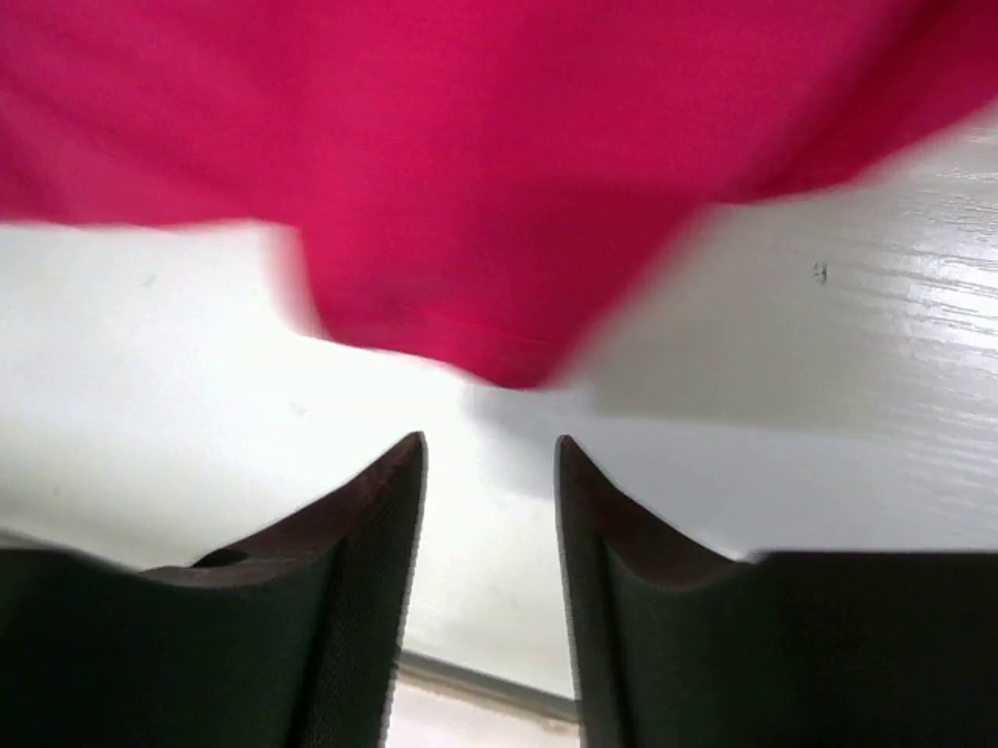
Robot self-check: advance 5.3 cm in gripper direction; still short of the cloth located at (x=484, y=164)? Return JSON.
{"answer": false}
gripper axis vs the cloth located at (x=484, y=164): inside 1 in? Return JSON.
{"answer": false}
